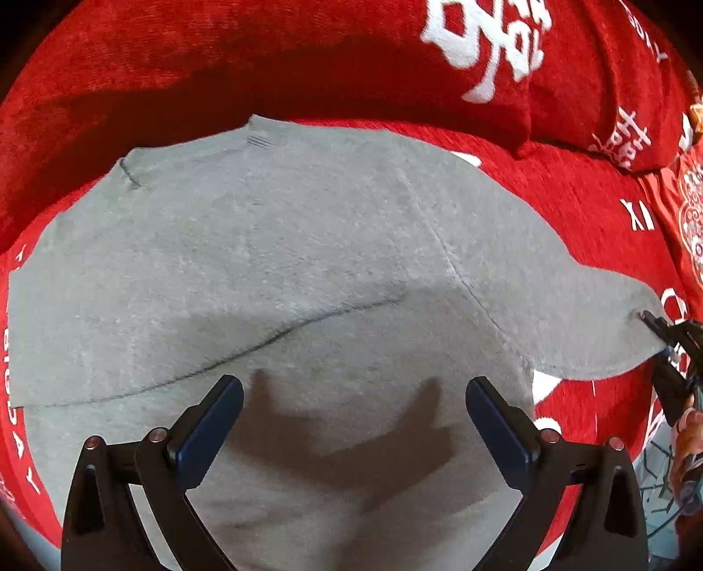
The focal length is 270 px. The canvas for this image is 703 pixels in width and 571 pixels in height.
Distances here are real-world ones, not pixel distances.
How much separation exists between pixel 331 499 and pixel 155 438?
10.4cm

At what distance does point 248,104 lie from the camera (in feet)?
0.635

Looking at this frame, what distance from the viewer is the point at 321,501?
0.119 metres

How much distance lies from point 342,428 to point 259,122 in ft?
0.806

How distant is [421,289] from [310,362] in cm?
8.3

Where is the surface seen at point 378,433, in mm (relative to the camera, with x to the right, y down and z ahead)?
(15, 76, 137)

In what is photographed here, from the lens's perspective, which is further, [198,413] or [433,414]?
[433,414]

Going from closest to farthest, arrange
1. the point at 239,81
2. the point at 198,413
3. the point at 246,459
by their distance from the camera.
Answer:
the point at 198,413 < the point at 246,459 < the point at 239,81

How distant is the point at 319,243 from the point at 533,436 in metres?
0.153

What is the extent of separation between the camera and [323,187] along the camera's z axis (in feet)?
0.592

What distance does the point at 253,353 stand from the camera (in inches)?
5.54

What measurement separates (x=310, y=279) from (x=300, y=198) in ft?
0.201

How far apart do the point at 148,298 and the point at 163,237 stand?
0.046m

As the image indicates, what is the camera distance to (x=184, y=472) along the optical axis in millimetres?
58

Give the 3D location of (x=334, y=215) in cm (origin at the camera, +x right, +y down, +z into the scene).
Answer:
(-1.1, -5.5, 17.5)

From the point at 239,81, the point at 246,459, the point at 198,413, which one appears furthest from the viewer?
the point at 239,81

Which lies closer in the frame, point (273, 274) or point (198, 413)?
point (198, 413)

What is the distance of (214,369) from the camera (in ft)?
0.438

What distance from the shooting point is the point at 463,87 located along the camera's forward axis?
198 mm

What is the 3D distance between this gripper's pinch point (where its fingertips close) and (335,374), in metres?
0.018

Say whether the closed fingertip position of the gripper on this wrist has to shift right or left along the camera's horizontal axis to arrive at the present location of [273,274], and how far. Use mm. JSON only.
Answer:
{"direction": "left", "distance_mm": 46}

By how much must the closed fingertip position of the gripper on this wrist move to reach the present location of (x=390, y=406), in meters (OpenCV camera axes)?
(0.023, 0.026, 0.012)

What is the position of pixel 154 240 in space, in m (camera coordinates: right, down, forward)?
(-0.140, -0.041, 0.152)

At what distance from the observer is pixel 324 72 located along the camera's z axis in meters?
0.176

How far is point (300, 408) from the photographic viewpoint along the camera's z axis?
135 mm

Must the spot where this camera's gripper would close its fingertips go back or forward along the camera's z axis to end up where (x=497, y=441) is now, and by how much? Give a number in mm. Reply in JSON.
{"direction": "back", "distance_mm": 51}

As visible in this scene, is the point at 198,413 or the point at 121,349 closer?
the point at 198,413
